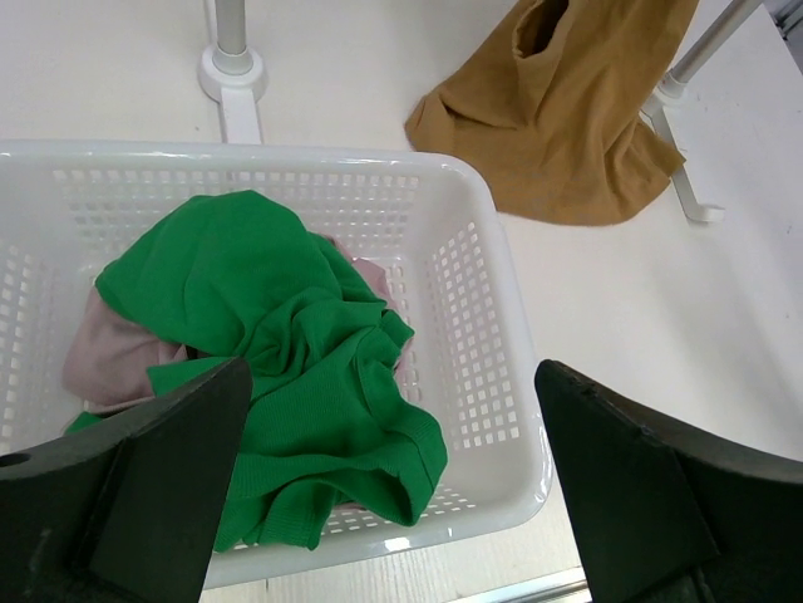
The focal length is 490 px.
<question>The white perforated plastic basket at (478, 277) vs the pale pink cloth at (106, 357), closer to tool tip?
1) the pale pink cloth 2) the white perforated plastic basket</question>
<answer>2)</answer>
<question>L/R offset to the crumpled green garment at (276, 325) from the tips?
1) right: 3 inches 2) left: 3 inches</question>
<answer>2)</answer>
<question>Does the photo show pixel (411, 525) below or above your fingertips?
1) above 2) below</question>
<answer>2)</answer>
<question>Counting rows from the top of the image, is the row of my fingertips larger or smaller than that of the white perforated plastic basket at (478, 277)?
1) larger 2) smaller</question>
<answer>1)</answer>
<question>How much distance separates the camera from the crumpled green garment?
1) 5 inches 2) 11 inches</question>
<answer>2)</answer>
